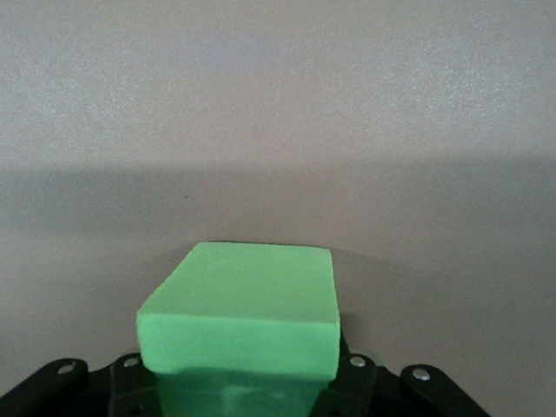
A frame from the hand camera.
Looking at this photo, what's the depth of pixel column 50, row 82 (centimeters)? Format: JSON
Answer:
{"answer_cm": 14.2}
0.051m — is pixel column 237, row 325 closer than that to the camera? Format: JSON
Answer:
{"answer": false}
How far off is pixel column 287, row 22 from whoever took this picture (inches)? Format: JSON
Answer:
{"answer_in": 5.2}
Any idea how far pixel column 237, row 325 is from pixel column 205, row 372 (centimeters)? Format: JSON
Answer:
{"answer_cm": 2.0}
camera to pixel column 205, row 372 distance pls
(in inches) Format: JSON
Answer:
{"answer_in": 4.0}
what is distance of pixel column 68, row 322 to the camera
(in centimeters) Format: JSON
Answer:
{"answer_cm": 16.6}
